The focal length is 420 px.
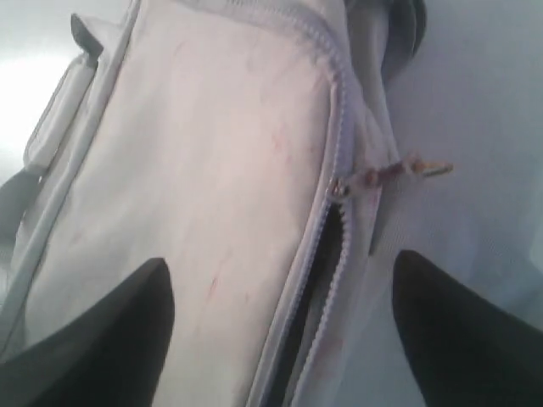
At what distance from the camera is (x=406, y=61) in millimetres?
270

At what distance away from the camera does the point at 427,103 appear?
0.259 m

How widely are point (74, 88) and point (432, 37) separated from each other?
310 mm

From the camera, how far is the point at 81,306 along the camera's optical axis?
27.8cm

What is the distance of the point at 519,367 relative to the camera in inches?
2.50

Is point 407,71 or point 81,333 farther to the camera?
point 407,71

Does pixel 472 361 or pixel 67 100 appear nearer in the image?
pixel 472 361

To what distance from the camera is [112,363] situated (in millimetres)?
83

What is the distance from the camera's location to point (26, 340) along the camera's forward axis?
11.89 inches

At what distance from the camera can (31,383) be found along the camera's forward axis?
0.211 feet

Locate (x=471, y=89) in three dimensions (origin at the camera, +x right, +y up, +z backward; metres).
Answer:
(0.118, 0.056, -0.249)

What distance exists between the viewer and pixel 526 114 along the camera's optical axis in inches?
9.14

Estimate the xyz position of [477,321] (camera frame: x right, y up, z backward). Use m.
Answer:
(0.039, -0.026, -0.079)

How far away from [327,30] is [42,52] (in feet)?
1.471

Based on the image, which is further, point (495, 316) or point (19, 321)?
point (19, 321)

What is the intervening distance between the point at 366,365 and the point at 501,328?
0.627ft

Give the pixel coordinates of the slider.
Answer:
[337, 191]
